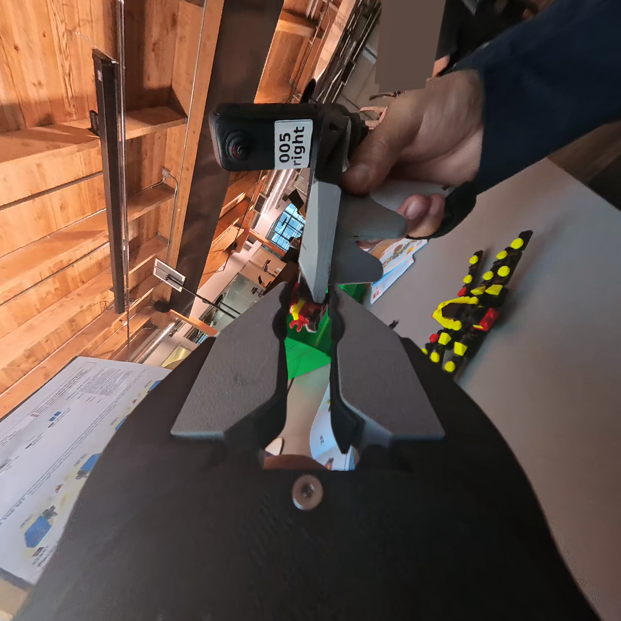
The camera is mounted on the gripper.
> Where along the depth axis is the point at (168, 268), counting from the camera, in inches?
The distance from the camera to the point at (168, 268) is 95.9 inches.
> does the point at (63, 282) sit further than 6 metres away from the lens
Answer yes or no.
no
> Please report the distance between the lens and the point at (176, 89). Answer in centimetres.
The point at (176, 89) has a depth from the camera of 351.8 centimetres.
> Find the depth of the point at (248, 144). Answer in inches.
The camera is separated from the point at (248, 144) by 8.1 inches.
